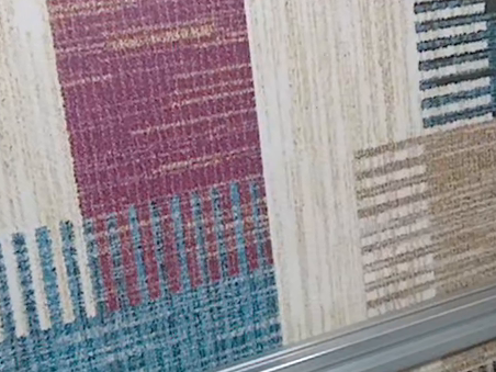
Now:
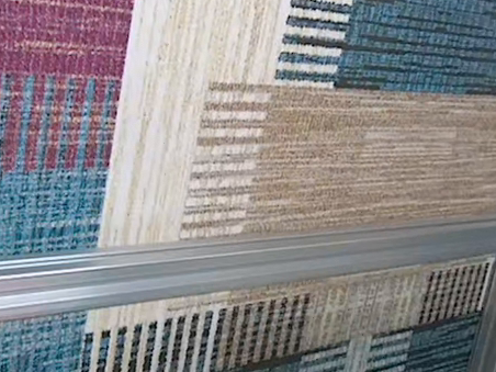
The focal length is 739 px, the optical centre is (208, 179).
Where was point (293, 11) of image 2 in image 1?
[423, 56]
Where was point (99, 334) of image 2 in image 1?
out of view
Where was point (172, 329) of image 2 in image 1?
out of view
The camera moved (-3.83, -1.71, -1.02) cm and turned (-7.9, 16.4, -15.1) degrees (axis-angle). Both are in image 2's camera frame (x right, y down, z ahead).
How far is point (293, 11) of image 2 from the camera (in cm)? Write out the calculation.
Match in image 1: (423, 56)
Lens distortion: small, but non-square pixels can throw off triangulation
Depth: about 58.6 cm
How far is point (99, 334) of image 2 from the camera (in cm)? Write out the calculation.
Match in image 1: out of view, so can't triangulate
Depth: about 58.3 cm
